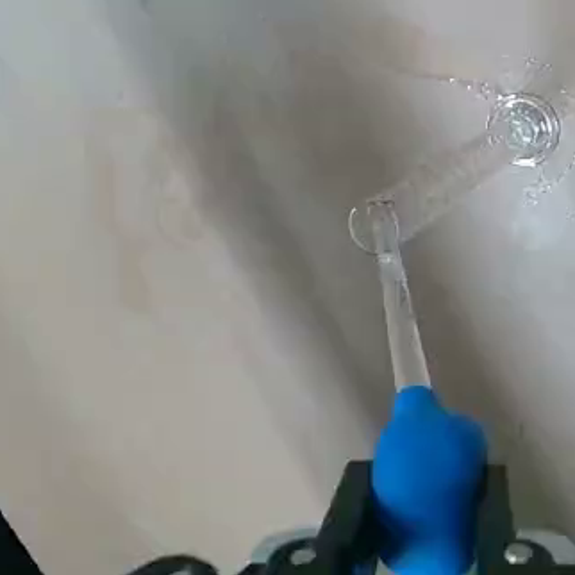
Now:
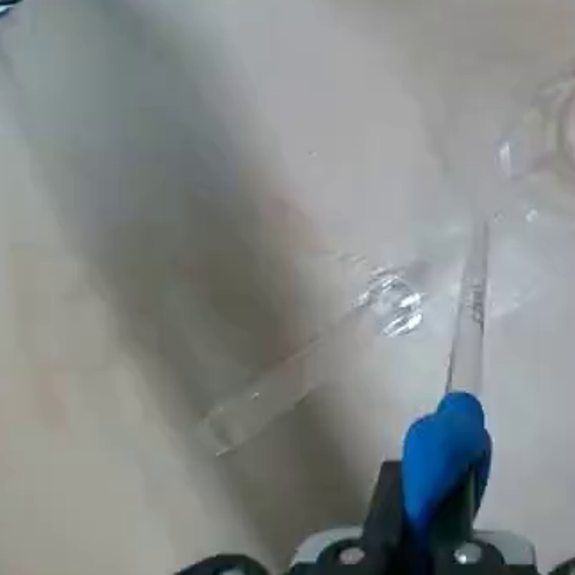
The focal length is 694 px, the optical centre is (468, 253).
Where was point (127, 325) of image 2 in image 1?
[214, 189]
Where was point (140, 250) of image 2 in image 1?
[225, 100]
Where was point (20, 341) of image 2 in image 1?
[99, 219]
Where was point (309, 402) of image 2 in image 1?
[422, 257]
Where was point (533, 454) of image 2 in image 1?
out of view
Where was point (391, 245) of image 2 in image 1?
[521, 60]
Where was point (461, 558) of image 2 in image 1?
on the gripper
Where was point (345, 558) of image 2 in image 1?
on the gripper
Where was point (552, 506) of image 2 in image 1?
out of view
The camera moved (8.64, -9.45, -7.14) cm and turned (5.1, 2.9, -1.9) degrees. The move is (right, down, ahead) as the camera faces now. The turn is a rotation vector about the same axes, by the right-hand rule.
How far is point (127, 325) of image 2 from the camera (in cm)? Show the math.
In image 1: (214, 189)
Lens distortion: small
With the camera's turn undone = (214, 189) rotated by (-5.1, -2.9, 1.9) degrees = (176, 241)
Parallax in y = 241 − 325 = -84 px
Pixels from centre = 241 − 253 = -12 px
Depth = (focal length × move down − pixels from centre × move ahead) ÷ parallax = (694 × (-9.45) − (-12) × (-7.14)) ÷ (-84) = (-6558.3 − 85.68) ÷ (-84) = -6643.98 ÷ (-84) = 79.1 cm
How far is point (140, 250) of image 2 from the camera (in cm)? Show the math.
In image 1: (225, 100)
Lens distortion: small
With the camera's turn undone = (225, 100) rotated by (-5.1, -2.9, 1.9) degrees = (193, 153)
Parallax in y = 153 − 250 = -97 px
Pixels from centre = 153 − 253 = -100 px
Depth = (focal length × move down − pixels from centre × move ahead) ÷ parallax = (694 × (-9.45) − (-100) × (-7.14)) ÷ (-97) = (-6558.3 − 714) ÷ (-97) = -7272.3 ÷ (-97) = 75.0 cm
